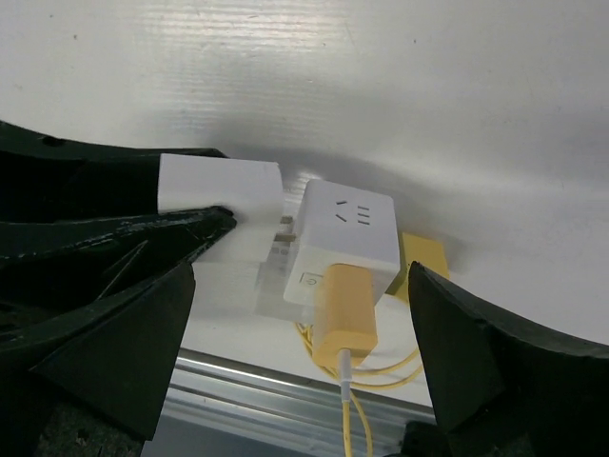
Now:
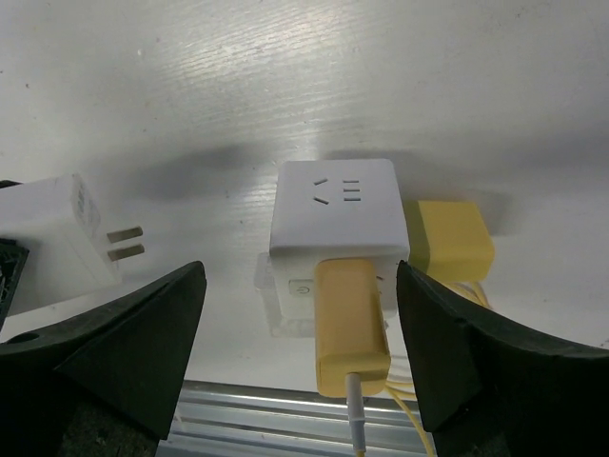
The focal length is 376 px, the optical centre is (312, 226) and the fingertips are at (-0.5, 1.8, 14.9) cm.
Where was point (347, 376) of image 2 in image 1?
[341, 350]
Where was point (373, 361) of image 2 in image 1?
[364, 342]
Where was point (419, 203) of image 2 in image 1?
[403, 234]
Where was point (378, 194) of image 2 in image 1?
[381, 223]
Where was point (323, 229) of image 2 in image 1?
[341, 240]
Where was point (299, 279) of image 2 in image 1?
[311, 273]
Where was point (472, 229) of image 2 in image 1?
[438, 263]
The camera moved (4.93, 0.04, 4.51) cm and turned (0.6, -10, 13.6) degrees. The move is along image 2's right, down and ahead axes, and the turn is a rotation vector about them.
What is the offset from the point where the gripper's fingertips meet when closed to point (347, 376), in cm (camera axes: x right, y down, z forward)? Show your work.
Match in image 1: (341, 350)
Lens distortion: small
Corrected for the turn = (341, 350) rotated by (-0.6, 10, -13.6) degrees = (439, 340)
Parallax in x = 439 - 347 = 92 px
Pixels from centre = 439 - 312 = 127 px
Depth = (focal length * move right - pixels from centre * move ahead) / parallax = (376 * 4.93 - 127 * 4.51) / 92 = (1853.68 - 572.77) / 92 = 1280.91 / 92 = 13.9 cm
Right of the camera = (x - centre x) * depth / focal length = (347 - 312) * 13.9 / 376 = 1.3 cm
Down from the camera = (y - centre y) * depth / focal length = (376 - 226) * 13.9 / 376 = 5.5 cm
From the fingertips = (right, down, depth) - fingertips = (1.3, 5.5, 13.9) - (-0.5, 1.8, 14.9) = (1.8, 3.7, -1.0) cm
If I closed now, would that point be between the fingertips? maybe
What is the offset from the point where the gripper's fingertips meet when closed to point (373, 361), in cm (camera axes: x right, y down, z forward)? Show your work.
Match in image 1: (364, 342)
Lens distortion: small
Corrected for the turn = (364, 342) rotated by (-0.6, 10, -13.6) degrees = (461, 328)
Parallax in x = 461 - 373 = 88 px
Pixels from centre = 461 - 312 = 149 px
Depth = (focal length * move right - pixels from centre * move ahead) / parallax = (376 * 4.93 - 149 * 4.51) / 88 = (1853.68 - 671.99) / 88 = 1181.69 / 88 = 13.4 cm
Right of the camera = (x - centre x) * depth / focal length = (373 - 312) * 13.4 / 376 = 2.2 cm
Down from the camera = (y - centre y) * depth / focal length = (361 - 226) * 13.4 / 376 = 4.8 cm
From the fingertips = (right, down, depth) - fingertips = (2.2, 4.8, 13.4) - (-0.5, 1.8, 14.9) = (2.7, 3.0, -1.5) cm
If I closed now, would that point be between the fingertips? maybe
